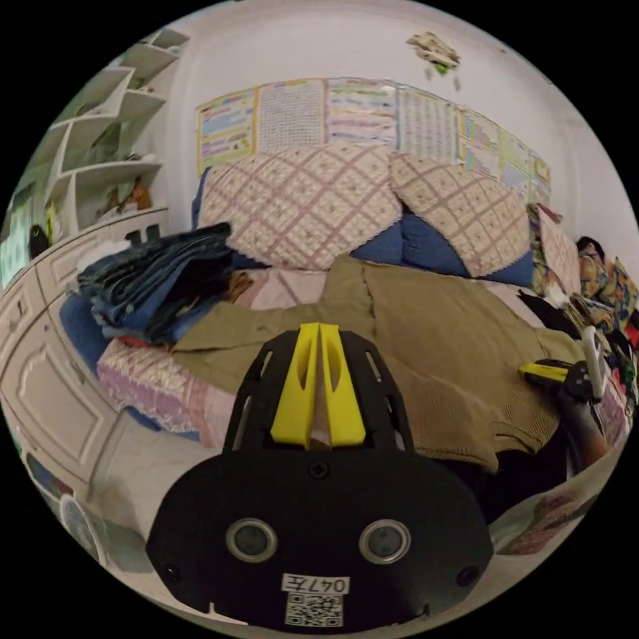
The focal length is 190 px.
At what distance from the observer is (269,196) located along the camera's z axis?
99.5cm

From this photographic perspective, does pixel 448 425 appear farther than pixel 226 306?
No

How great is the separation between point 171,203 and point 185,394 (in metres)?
1.96

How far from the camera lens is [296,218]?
100.3 centimetres

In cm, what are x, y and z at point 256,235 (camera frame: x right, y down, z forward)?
(-37.8, -50.4, 103.3)

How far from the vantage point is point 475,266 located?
0.99m

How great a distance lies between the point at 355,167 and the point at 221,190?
891 mm

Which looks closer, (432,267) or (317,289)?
(317,289)

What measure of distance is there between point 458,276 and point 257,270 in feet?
4.25

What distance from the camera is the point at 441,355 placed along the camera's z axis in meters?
0.50

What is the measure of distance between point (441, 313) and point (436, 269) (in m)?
0.54

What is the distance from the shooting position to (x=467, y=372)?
44.6cm

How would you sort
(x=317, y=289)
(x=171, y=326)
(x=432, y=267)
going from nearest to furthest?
(x=171, y=326) < (x=317, y=289) < (x=432, y=267)

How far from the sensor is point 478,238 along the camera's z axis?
93.7cm

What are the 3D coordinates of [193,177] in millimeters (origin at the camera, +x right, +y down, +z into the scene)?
(-1271, -1440, 1329)

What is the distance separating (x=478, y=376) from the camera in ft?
1.41

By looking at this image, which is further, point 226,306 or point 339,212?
point 339,212

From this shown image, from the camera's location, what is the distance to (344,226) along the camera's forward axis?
3.289 ft

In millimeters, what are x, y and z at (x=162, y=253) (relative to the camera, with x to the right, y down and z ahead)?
(-481, -207, 440)

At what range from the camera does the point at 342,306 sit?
0.69 m

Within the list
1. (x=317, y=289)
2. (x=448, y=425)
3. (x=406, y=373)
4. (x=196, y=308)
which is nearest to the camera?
(x=448, y=425)

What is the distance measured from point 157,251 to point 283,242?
713 mm

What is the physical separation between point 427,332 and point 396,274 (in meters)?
0.52
